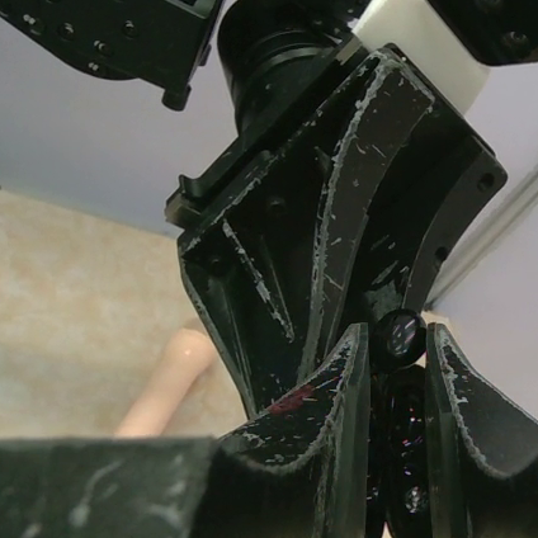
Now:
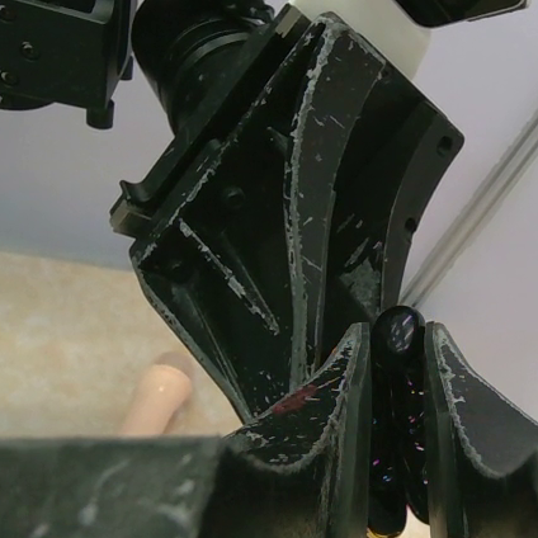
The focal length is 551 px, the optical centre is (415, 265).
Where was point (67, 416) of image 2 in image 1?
[98, 368]
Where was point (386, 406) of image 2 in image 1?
moved
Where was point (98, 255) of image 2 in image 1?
[138, 219]
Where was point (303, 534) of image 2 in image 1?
on the gripper
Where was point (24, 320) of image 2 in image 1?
[66, 271]
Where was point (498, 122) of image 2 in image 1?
[537, 130]
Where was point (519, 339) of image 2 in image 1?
[534, 346]
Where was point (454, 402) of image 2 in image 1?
on the gripper
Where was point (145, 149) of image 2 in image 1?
[194, 120]
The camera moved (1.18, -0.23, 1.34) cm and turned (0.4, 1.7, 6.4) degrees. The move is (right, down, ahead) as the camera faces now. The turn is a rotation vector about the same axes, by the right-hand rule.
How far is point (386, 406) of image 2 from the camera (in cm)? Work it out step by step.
Match in image 1: it moved, so can't triangulate
Depth by eye ≈ 14.2 cm
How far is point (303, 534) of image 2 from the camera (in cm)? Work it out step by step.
Match in image 1: it moves with the camera, so can't triangulate
Depth by eye ≈ 5.4 cm
